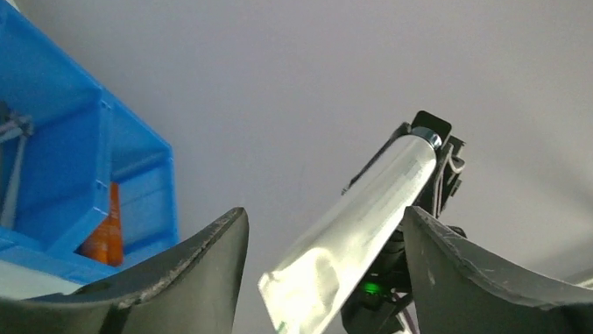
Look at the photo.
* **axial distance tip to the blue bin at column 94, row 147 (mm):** 236
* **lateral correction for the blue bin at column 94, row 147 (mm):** 290 left
